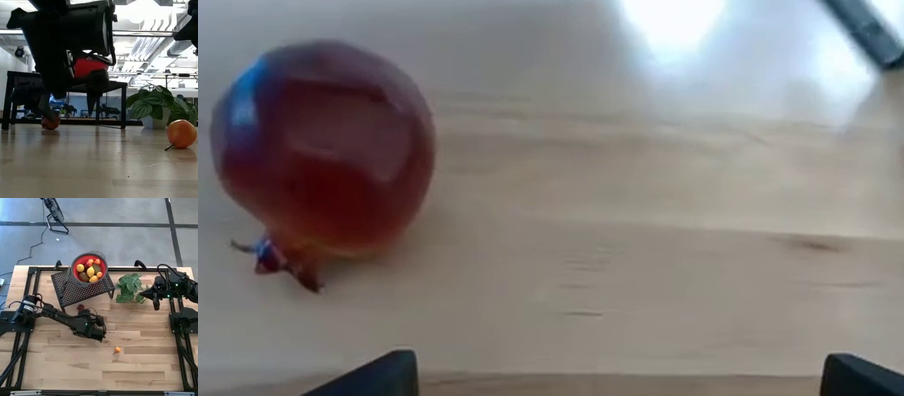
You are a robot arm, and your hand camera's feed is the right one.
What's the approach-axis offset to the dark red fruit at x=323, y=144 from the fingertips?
roughly 2.0 centimeters
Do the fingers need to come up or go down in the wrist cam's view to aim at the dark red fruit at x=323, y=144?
up
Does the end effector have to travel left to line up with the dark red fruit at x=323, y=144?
yes
